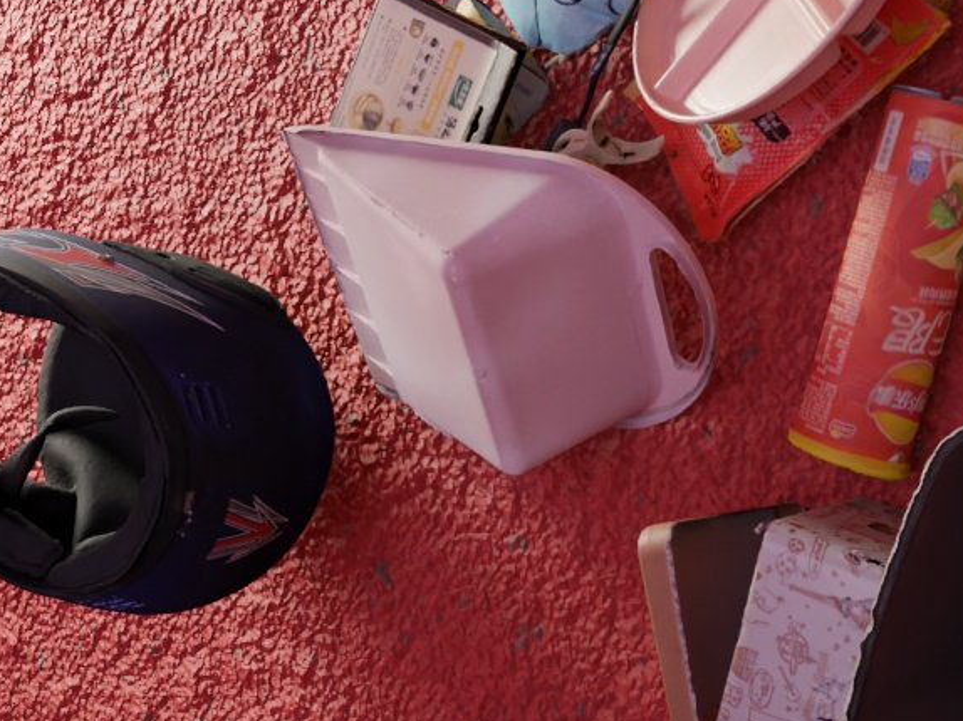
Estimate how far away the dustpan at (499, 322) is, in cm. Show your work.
Edge pixels: (343, 300), (714, 300)
Actual span ~ 23.7 cm
Apparent span = 714 - 343 = 371 px
Focal length ~ 1540 px
Distance = focal length * actual span / apparent span = 1540 * 23.7 / 371 = 98.4 cm
